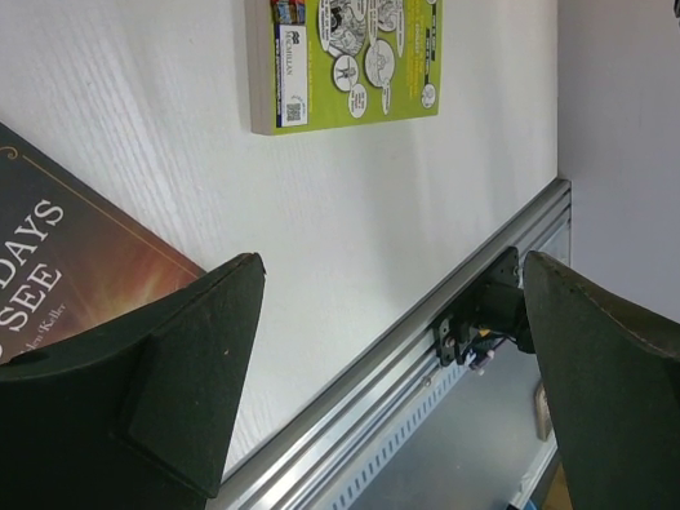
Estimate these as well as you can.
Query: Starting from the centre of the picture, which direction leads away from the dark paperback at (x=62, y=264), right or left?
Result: right
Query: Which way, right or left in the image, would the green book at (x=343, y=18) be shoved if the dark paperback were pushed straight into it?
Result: right
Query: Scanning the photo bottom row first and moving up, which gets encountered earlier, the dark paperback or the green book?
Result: the dark paperback
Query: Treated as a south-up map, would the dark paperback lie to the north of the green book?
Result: yes
